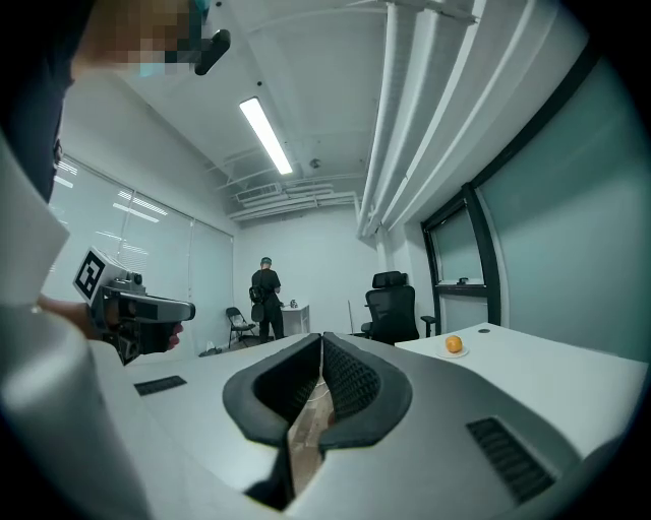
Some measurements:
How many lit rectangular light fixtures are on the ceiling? There is one lit light fixture on the ceiling.
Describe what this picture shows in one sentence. A wide-angle view past dark gripper fingers shows a white office-like room with a round orange item on a plate on a white table, a black office chair, a person in dark clothes standing at the back, and another person on the left holding a device.
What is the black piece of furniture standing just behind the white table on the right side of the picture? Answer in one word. Chair
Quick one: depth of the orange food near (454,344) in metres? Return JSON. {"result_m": 0.48}
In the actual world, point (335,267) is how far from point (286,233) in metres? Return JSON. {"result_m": 1.34}
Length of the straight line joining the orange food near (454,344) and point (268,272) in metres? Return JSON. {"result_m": 2.30}
